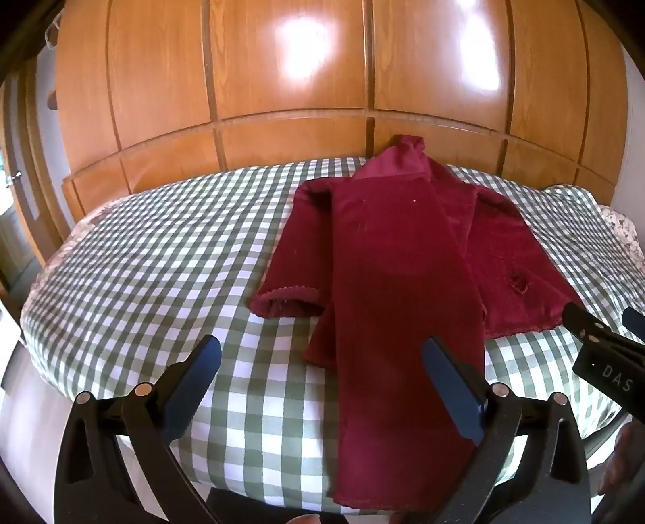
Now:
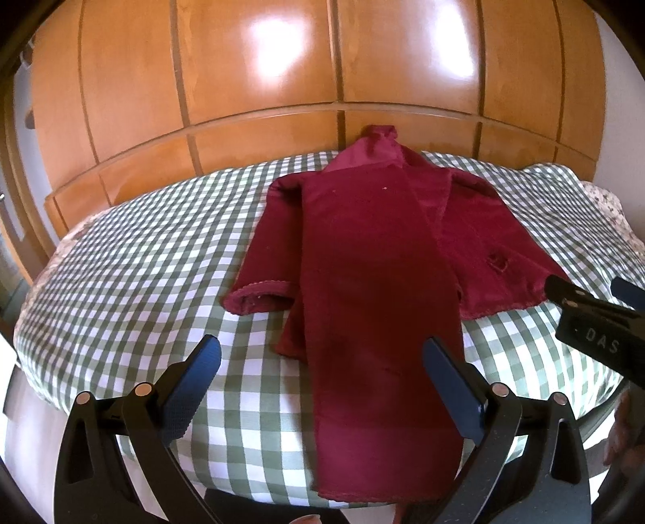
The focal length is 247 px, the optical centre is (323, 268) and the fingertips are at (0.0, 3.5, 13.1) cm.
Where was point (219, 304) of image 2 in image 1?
[244, 305]
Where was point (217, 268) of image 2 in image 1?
[242, 268]
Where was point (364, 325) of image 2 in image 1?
[395, 338]
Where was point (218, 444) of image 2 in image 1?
[235, 447]
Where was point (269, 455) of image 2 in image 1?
[288, 460]
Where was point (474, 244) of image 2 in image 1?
[497, 264]
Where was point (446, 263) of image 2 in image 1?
[473, 282]
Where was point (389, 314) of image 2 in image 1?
[419, 329]
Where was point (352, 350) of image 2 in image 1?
[383, 363]
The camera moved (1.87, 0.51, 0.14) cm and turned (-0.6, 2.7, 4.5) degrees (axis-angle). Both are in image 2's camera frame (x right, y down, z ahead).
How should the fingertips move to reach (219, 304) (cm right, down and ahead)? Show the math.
In image 1: (244, 305)
Lens distortion: too large to triangulate
Estimated depth ≈ 25.6 cm
Right of the camera ≈ -11.5 cm
Down from the camera ≈ 3.9 cm
From the fingertips = (right, down, depth) - fingertips = (-11.5, 3.9, 25.6) - (0.0, 3.5, 13.1) = (-11.5, 0.4, 12.5) cm
Between the fingers? no
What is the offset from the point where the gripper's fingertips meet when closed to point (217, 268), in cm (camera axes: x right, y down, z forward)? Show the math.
In image 1: (242, 268)
Lens distortion: too large to triangulate
Estimated depth ≈ 30.5 cm
Right of the camera ≈ -13.9 cm
Down from the camera ≈ 0.0 cm
From the fingertips = (right, down, depth) - fingertips = (-13.9, 0.0, 30.5) - (0.0, 3.5, 13.1) = (-13.9, -3.5, 17.4) cm
Between the fingers? no
